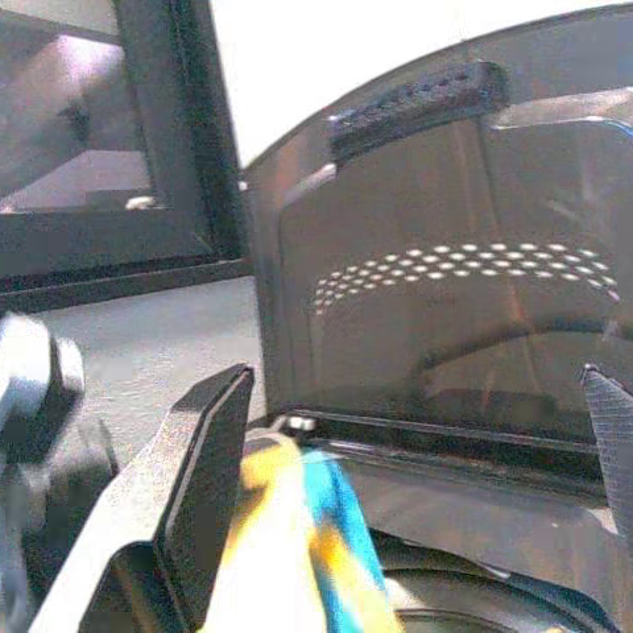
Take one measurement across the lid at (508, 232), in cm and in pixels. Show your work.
Real span: about 27.8 cm
Endpoints: (497, 34), (521, 437)
Span in the image = sqrt((521 - 497)^2 + (437 - 34)^2) = 404 px
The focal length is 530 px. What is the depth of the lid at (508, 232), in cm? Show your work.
Distance = focal length * real span / span in the image = 530 * 27.8 / 404 = 36.5 cm
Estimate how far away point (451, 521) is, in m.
0.403
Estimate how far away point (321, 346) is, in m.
0.502
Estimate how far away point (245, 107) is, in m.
0.677
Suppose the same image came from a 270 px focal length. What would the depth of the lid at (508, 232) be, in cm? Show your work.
Distance = focal length * real span / span in the image = 270 * 27.8 / 404 = 18.6 cm
